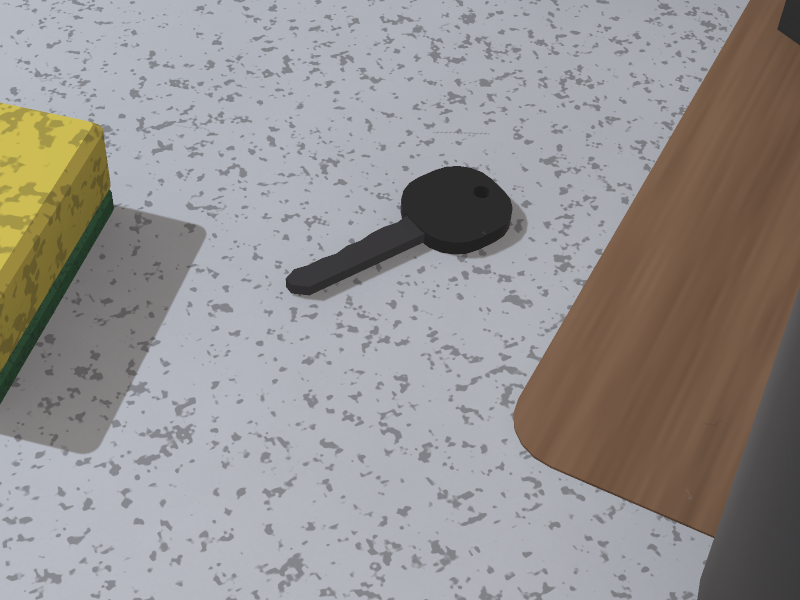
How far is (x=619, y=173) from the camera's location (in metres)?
0.332

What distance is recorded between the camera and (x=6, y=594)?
0.813 feet

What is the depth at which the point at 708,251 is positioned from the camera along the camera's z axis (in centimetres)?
31.4

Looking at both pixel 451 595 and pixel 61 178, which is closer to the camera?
pixel 451 595

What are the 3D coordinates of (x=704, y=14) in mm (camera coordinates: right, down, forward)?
(83, -77, 377)

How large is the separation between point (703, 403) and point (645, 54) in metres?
0.117

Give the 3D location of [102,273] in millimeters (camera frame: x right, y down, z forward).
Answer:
(-65, -6, 301)

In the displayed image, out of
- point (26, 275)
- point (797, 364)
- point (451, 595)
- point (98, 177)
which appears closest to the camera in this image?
point (797, 364)

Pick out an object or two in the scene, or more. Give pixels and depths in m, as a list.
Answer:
- key (428, 218): 0.313 m

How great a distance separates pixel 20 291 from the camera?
272mm

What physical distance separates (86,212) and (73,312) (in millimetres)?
22

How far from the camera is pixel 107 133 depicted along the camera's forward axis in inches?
13.08

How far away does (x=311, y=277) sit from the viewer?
0.299m

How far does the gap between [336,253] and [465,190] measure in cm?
3.6

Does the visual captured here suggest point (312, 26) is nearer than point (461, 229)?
No

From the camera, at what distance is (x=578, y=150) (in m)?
0.337

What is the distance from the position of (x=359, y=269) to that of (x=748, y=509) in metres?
0.120

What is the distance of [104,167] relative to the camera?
30.2 cm
